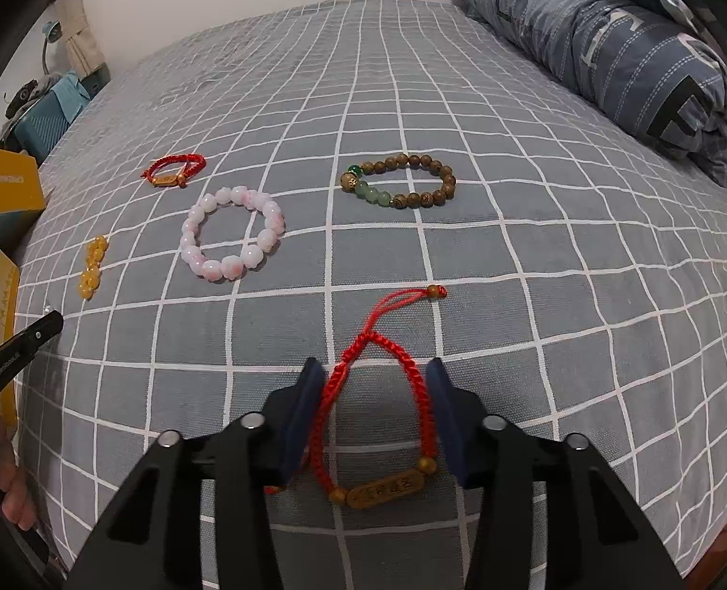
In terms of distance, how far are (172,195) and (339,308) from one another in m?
0.175

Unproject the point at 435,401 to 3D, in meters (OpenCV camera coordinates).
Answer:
(0.024, 0.036, 0.093)

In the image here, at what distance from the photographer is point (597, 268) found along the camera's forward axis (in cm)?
13.4

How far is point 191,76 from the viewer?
1.455ft

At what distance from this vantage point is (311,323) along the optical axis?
0.131 metres

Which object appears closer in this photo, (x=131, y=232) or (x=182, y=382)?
(x=182, y=382)

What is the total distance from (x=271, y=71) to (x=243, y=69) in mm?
97

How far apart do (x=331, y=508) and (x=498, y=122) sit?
308 mm

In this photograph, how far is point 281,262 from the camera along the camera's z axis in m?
0.147

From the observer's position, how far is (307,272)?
14.4 cm

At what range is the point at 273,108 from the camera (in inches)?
10.22

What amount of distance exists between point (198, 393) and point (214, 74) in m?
0.616

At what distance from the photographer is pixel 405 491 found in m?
0.090

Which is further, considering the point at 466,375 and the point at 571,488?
the point at 466,375

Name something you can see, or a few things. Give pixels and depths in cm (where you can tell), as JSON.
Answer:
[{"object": "rolled blue duvet", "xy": [621, 57]}, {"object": "wooden tag", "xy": [386, 489], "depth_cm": 9.1}, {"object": "pink bead bracelet", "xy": [232, 235]}, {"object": "brown-and-green wooden bead bracelet", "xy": [400, 180]}]

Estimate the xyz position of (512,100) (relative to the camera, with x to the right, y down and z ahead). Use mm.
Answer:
(173, -231, 255)

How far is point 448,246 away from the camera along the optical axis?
0.148 m
